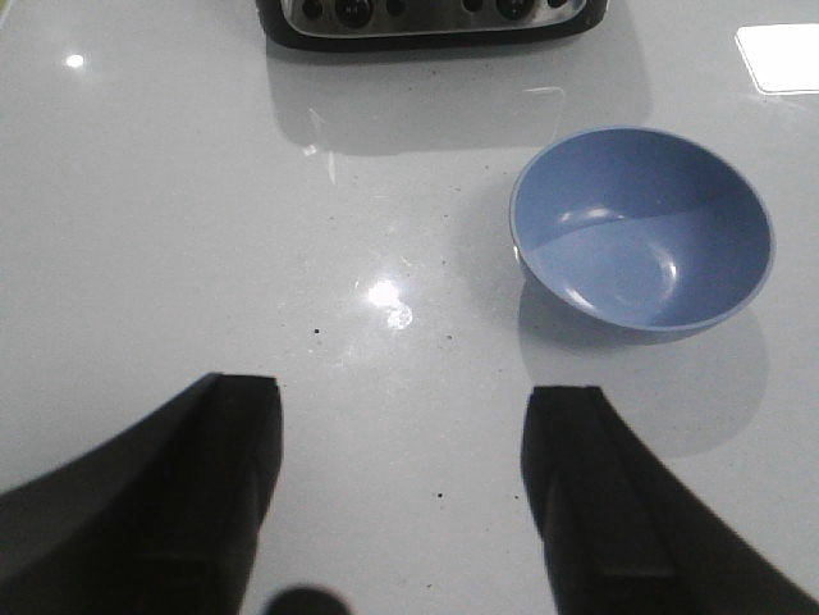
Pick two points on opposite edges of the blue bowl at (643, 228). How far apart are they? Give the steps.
Physical size ≈ 13.2 cm
Edge pixels: (513, 191), (769, 268)
Size in pixels = √((769 − 513)² + (268 − 191)²) = 267 px
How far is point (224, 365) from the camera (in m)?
0.36
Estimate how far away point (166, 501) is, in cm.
8.3
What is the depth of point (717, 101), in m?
0.45
